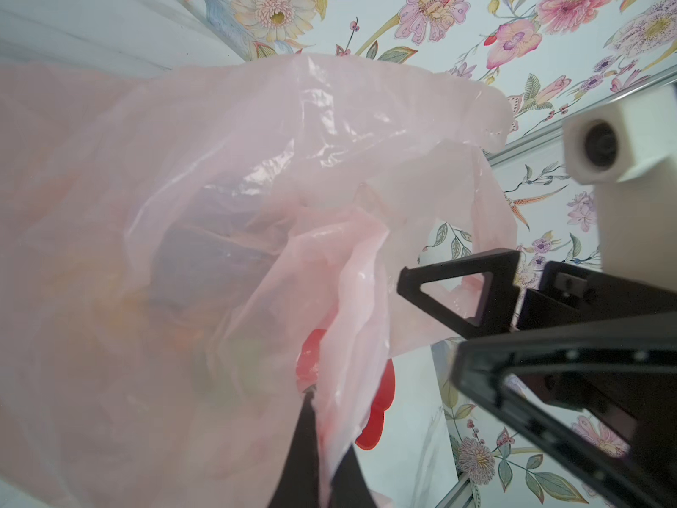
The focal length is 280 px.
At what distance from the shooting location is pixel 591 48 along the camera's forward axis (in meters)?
0.609

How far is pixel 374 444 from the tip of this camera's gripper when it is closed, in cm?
33.5

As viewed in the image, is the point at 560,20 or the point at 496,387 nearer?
the point at 496,387

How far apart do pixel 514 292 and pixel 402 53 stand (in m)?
0.550

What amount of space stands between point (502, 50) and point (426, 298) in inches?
25.25

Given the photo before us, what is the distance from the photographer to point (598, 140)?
0.426 feet

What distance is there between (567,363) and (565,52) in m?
0.783

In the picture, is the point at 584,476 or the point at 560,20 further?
the point at 560,20

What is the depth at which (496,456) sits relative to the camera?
0.713 meters

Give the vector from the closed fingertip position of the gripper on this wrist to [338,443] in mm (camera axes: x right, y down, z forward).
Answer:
(5, -4, -23)

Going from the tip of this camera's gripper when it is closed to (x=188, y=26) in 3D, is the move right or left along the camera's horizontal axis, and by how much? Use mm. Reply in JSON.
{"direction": "left", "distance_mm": 208}

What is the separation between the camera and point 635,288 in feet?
0.398

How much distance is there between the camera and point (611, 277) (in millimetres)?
133

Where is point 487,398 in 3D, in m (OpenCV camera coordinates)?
(0.044, 0.041, 0.089)

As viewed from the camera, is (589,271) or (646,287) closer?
(646,287)

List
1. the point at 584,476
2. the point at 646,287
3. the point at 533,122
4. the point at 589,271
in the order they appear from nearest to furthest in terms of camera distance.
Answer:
the point at 584,476, the point at 646,287, the point at 589,271, the point at 533,122

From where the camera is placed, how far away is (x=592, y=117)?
0.129m

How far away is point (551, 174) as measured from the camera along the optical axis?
2.560ft

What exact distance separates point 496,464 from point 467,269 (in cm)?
76.0

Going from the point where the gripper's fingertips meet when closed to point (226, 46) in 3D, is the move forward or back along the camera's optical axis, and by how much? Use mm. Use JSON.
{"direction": "forward", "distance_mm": 340}

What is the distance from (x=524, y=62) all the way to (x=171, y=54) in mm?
680

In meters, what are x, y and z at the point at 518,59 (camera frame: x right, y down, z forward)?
(0.376, -0.383, 0.611)

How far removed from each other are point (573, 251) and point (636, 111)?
757mm

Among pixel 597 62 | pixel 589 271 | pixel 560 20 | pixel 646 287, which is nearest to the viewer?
pixel 646 287

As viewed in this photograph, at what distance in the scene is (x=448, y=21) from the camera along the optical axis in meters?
0.525

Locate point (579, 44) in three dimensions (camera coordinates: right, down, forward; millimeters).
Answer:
(486, -398, 596)

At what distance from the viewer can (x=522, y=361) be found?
9.0cm
